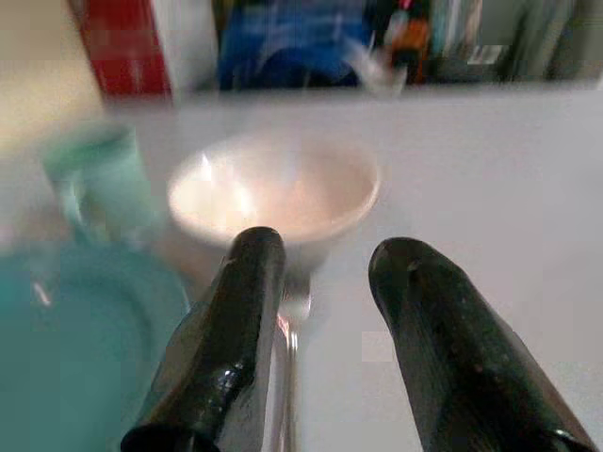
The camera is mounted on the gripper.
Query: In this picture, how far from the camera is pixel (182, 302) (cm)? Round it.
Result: 22 cm.
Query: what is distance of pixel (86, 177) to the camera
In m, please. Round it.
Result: 0.29 m.
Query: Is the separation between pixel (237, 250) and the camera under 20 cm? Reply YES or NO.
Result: YES.
